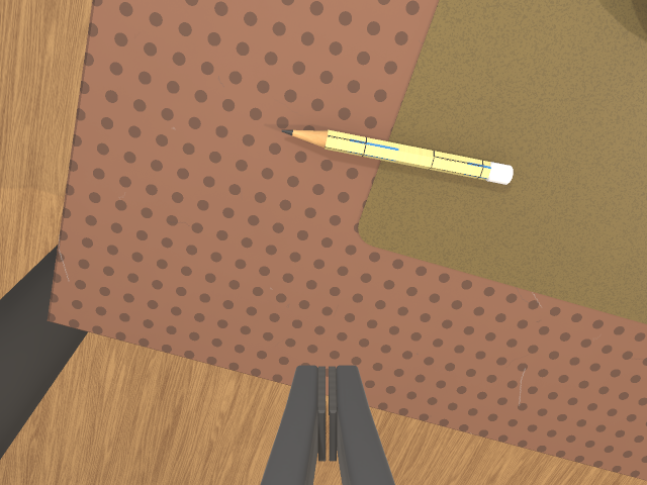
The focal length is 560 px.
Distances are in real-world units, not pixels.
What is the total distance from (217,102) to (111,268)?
0.419 feet

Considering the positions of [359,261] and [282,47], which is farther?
[359,261]

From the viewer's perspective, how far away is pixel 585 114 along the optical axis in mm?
310

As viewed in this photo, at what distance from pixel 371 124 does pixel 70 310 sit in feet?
0.748

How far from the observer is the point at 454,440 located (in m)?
1.382

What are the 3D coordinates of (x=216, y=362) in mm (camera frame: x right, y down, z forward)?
(-73, 82, 384)

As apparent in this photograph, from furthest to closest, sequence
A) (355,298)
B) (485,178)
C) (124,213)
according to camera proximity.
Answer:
(355,298) > (124,213) > (485,178)

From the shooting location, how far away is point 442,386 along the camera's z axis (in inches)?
15.37

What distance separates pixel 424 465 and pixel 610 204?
4.056 feet

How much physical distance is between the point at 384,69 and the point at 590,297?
197 millimetres

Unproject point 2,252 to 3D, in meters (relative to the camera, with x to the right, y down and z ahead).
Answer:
(-0.672, 0.020, 1.177)

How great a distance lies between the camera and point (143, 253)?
0.349 metres

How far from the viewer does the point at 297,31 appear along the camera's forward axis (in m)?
0.294

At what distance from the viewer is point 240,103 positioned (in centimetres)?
31.0

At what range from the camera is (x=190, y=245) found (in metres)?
0.347

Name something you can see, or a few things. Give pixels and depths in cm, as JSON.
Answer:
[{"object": "pencil", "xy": [406, 155], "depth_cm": 31.0}]

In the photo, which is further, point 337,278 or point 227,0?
point 337,278

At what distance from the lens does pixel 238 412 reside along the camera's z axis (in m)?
1.352
